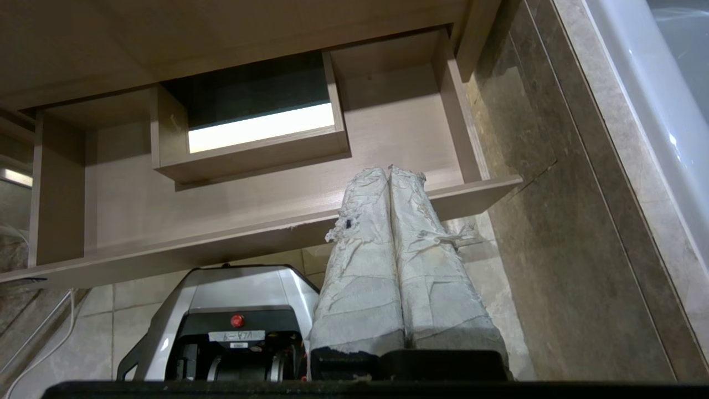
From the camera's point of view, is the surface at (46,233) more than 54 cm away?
Yes
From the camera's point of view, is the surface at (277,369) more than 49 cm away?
Yes
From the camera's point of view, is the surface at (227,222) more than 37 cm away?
Yes
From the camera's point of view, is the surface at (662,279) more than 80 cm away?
No
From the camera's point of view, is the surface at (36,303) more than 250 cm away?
No
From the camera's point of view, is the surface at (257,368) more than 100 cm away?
No
